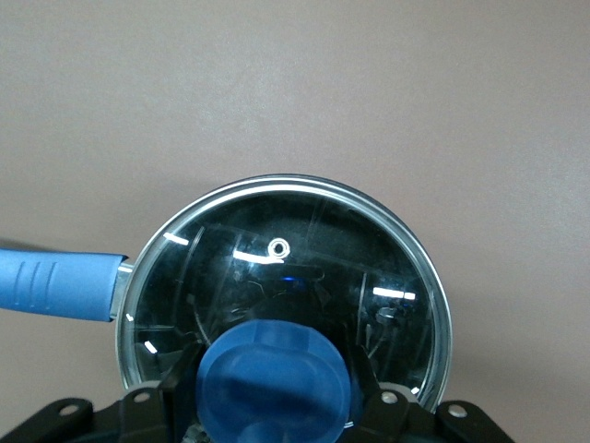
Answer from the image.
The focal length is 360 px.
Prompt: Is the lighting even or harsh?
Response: Fairly even, with some reflections

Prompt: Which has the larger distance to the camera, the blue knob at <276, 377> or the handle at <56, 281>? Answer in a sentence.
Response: The handle lies farther out.

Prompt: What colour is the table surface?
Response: Greyish beige

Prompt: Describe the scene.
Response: A pan with a blue handle and a clear glass lid sits on a plain, light surface. The black gripper fingers at the bottom of the view are around the lid's blue knob. Bright reflections show on the glass.

